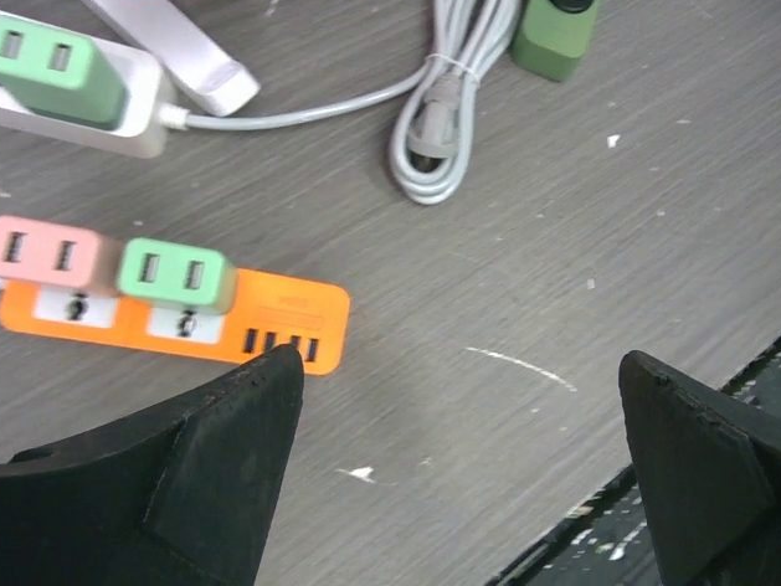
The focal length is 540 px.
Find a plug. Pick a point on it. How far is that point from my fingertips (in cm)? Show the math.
Where the fingertips would meet: pixel (458, 356), depth ~ 14.9 cm
Plug: pixel (39, 251), depth ~ 21.5 cm
Ahead = object depth - fingertip depth = 21.5 - 14.9 = 6.6 cm
Right of the fingertips ~ -17.1 cm
Down from the fingertips ~ -3.4 cm
Distance = sqrt(ahead**2 + right**2 + down**2) = sqrt(6.6**2 + (-17.1)**2 + (-3.4)**2) = 18.6 cm
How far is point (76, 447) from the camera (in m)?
0.076
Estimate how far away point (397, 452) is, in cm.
31.9
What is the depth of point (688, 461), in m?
0.101
